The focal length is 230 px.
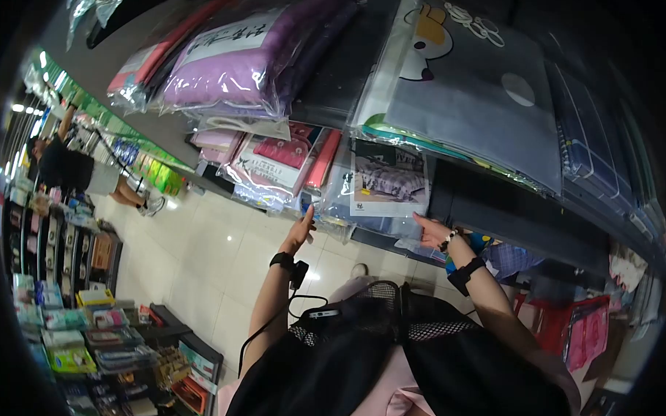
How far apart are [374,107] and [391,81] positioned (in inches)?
1.74

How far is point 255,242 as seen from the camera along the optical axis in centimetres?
135.1

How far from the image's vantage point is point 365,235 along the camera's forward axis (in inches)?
46.11

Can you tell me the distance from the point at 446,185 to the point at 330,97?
15.68 inches

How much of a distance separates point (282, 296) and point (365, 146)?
0.416 m

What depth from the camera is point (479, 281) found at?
0.349 metres

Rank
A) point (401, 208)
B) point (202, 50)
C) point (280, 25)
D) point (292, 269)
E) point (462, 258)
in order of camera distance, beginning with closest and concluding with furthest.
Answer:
point (280, 25), point (202, 50), point (462, 258), point (292, 269), point (401, 208)

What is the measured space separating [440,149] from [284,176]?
1.367 ft

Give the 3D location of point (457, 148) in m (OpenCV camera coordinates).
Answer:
(0.141, -0.067, 0.221)

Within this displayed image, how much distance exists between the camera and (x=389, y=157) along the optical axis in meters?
0.565

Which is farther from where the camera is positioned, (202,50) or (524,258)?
(524,258)

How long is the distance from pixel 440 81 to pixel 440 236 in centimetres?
33.2

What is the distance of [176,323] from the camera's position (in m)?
1.104

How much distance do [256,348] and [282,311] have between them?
0.342ft

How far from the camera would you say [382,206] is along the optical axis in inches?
21.67

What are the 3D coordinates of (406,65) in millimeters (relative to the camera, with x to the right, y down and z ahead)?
(95, -186, 239)

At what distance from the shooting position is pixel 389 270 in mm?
1228

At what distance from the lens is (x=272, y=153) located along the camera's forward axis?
0.582 meters

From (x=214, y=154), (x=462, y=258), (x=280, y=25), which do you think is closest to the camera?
(x=280, y=25)

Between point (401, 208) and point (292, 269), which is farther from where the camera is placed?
point (401, 208)

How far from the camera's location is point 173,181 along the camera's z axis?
4.144 ft

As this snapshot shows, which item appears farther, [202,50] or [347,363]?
[202,50]

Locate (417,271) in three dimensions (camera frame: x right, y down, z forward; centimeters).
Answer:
(49.3, 37.6, 122.7)
